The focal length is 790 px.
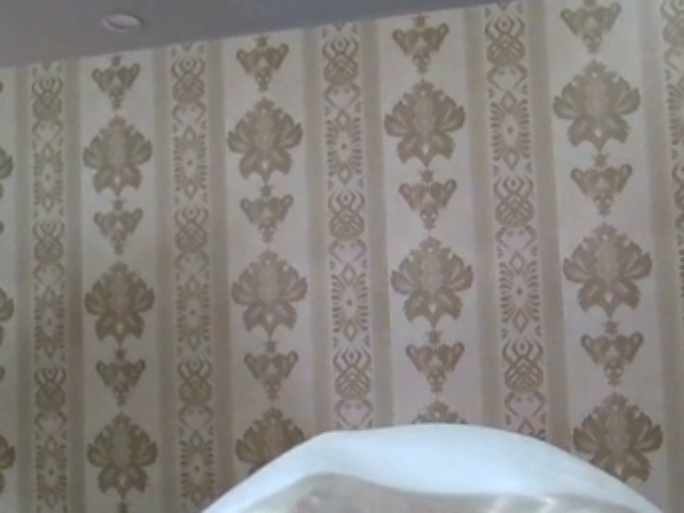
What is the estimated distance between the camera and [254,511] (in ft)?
0.22

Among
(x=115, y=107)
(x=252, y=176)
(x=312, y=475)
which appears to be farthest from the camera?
(x=115, y=107)

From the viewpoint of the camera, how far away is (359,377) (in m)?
0.65

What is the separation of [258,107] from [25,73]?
0.24 m

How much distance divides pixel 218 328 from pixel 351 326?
0.391 feet

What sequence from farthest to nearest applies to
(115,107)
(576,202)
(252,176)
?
(115,107) > (252,176) > (576,202)

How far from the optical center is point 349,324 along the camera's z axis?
2.174ft

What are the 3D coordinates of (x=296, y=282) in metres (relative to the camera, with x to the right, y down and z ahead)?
(-0.038, 0.023, 0.680)

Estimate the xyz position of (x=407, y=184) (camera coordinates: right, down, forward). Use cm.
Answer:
(5.6, -6.0, 66.9)

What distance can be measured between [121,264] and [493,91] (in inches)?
14.19

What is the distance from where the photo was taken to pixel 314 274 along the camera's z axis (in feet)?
2.22

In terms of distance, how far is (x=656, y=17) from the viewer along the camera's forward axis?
25.12 inches

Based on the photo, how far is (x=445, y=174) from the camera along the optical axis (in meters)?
0.66

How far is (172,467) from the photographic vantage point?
0.68 m

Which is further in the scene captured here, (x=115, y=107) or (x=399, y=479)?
(x=115, y=107)

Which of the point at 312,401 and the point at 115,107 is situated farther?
the point at 115,107

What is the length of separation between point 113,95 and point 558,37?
40.0cm

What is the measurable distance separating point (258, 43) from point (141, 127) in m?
0.13

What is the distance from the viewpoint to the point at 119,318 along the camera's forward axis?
71.8cm

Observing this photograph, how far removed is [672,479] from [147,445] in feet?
1.45

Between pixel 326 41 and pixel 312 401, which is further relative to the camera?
pixel 326 41

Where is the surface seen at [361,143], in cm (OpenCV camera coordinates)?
(1.7, -9.5, 68.6)

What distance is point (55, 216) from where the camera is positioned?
0.75 meters
